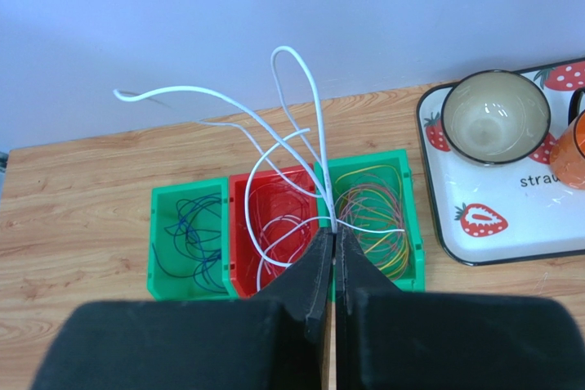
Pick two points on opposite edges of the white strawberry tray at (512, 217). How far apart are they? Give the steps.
Real span ≈ 26.9 cm
Edge pixels: (548, 65), (569, 254)
Apparent span = √((569 − 548)² + (254 − 65)²) = 190 px
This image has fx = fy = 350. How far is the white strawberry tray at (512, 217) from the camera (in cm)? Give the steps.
Depth = focal length × real span / apparent span = 350 × 26.9 / 190 = 49.6 cm
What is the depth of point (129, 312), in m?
0.034
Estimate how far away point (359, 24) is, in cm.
41.7
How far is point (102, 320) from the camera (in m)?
0.033
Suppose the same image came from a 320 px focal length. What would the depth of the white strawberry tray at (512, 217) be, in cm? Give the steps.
Depth = focal length × real span / apparent span = 320 × 26.9 / 190 = 45.3 cm
